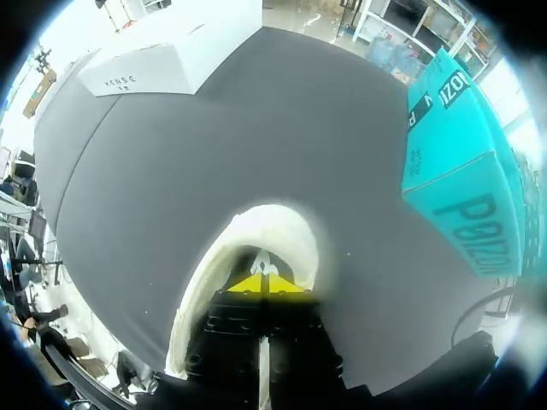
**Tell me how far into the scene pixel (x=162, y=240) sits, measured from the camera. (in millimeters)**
183

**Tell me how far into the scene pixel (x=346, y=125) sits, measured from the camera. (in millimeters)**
214

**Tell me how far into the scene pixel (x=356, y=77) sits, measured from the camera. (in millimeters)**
238

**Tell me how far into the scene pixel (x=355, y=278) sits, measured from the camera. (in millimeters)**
180

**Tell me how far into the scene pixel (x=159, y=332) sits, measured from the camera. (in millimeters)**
160

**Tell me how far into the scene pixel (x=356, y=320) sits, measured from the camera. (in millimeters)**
170

